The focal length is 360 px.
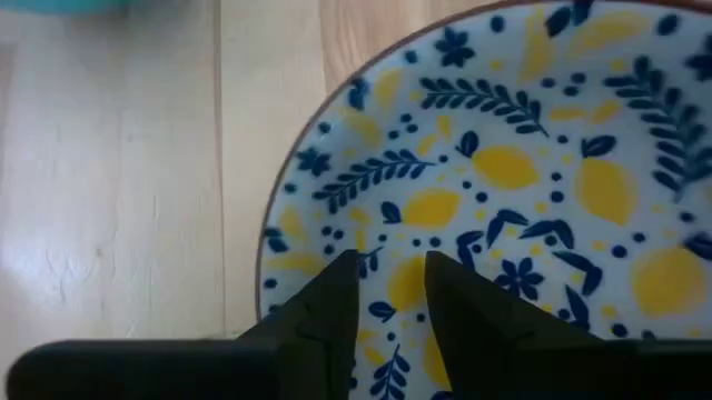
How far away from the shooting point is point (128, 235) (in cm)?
13.8

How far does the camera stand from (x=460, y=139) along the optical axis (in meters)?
0.12

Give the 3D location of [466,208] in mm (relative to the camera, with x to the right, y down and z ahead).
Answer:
(35, 1, 117)

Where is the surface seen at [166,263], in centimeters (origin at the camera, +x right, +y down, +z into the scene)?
(-7.2, 2.2, 13.5)

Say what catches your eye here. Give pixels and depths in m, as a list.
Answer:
- yellow-and-blue lemon-patterned bowl (523, 190): 0.115 m

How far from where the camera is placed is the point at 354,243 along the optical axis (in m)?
0.12

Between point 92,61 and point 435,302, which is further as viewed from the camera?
point 92,61

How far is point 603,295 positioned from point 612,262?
0.033ft

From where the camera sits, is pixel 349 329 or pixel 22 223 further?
pixel 22 223

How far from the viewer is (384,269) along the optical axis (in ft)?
0.38

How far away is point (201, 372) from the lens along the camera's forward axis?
0.119 ft

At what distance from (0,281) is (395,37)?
0.597 feet

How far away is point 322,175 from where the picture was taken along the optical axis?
111 mm

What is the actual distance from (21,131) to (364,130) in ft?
0.50

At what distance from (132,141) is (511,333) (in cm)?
15.5

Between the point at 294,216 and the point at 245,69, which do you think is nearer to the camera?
the point at 294,216

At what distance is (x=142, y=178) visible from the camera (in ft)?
0.47

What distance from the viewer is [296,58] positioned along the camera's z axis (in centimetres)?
15.1
